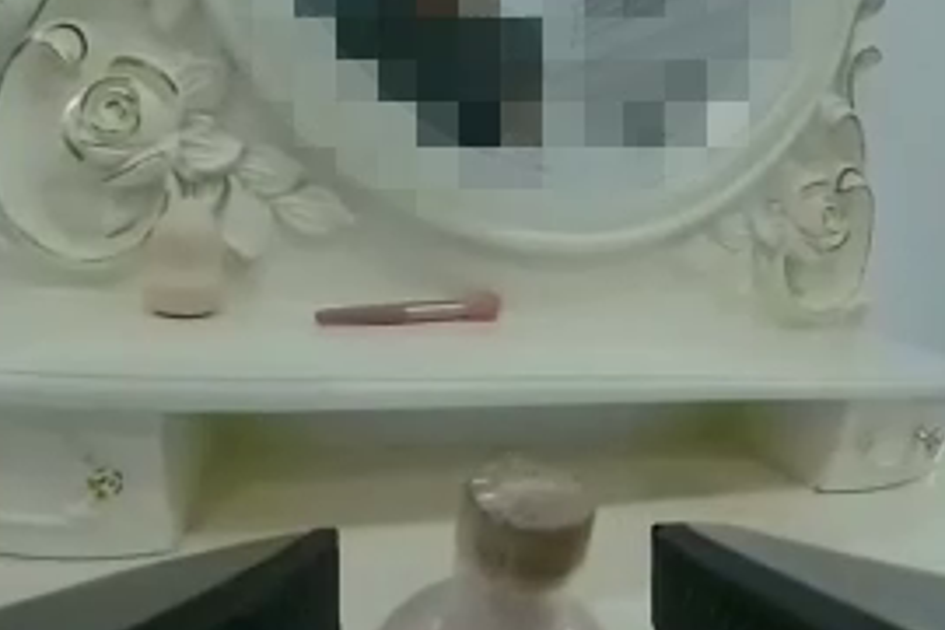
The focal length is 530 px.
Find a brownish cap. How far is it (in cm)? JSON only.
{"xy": [530, 519], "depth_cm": 10.1}
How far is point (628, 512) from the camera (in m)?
0.292
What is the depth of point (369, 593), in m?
0.204
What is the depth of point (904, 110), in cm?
41.8
